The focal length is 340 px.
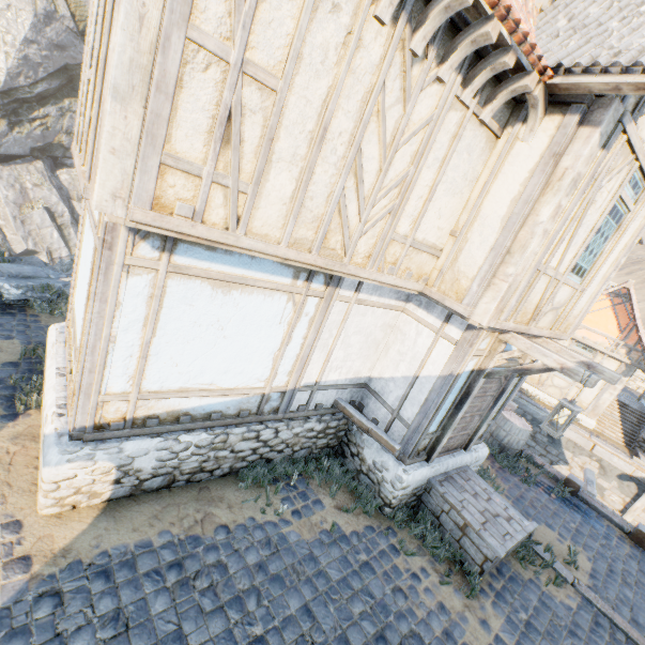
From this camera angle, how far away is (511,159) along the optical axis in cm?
476

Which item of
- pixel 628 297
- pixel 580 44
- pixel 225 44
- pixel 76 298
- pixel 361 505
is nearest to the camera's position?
pixel 225 44

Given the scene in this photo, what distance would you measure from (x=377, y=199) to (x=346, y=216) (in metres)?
0.48

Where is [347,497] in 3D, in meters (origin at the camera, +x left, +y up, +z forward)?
(-0.46, -3.32, 6.42)

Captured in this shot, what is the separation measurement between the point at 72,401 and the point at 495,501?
7581 millimetres

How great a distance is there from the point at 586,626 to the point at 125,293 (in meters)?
8.92

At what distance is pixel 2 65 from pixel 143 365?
102ft

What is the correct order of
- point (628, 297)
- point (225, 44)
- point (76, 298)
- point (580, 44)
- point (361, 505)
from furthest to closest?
1. point (628, 297)
2. point (361, 505)
3. point (76, 298)
4. point (580, 44)
5. point (225, 44)

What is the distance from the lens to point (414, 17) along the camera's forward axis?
3.45 metres

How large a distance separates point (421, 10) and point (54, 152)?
3467 centimetres

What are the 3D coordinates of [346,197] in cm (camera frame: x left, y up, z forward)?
(-27, 146, 402)

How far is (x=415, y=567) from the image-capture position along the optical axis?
18.4ft

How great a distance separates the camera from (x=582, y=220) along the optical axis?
4959 mm

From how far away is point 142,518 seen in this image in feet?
15.4

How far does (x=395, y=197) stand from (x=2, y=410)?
6.79 m

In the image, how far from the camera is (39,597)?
3.56 metres

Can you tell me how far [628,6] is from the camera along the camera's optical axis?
4.45 m

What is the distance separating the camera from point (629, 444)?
602 inches

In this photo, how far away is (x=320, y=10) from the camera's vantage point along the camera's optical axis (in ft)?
9.75

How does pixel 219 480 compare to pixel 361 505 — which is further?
pixel 361 505

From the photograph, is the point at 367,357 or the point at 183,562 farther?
the point at 367,357

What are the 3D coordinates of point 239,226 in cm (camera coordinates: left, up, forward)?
(84, 97, 347)

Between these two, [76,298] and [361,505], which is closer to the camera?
[76,298]
